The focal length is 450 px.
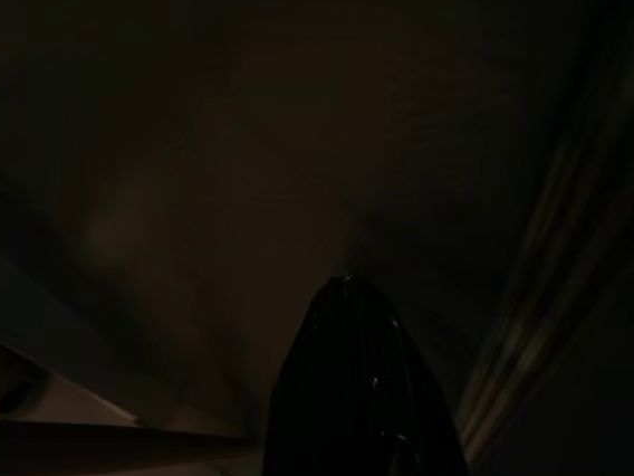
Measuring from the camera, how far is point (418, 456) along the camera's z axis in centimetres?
6.2

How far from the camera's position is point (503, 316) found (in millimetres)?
95

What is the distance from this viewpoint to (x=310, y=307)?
0.093 metres

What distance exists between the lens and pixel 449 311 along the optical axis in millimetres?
101
